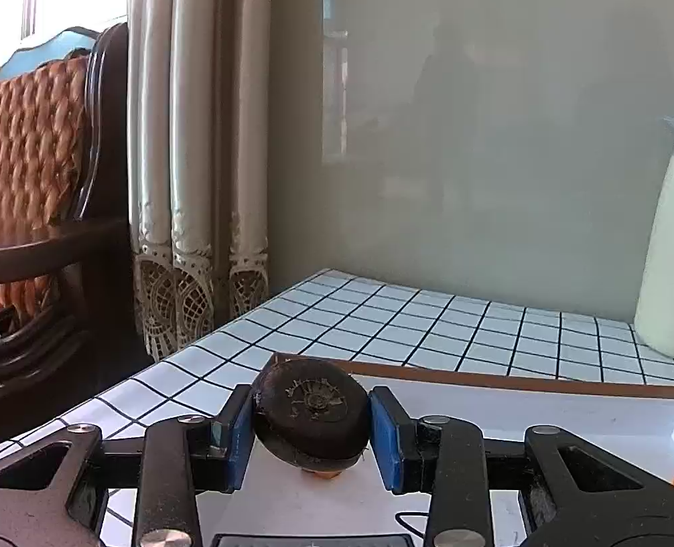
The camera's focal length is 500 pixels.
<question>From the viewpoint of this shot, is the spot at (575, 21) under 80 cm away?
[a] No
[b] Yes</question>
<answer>b</answer>
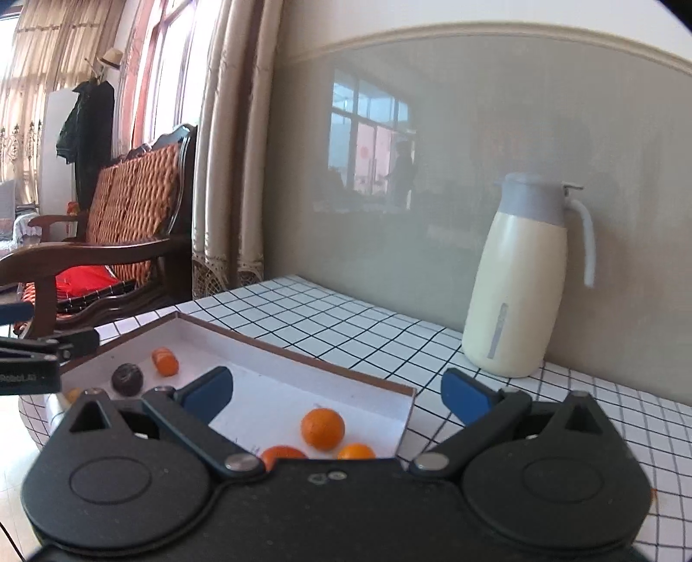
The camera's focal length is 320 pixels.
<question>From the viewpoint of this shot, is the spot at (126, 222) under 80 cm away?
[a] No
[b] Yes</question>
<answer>a</answer>
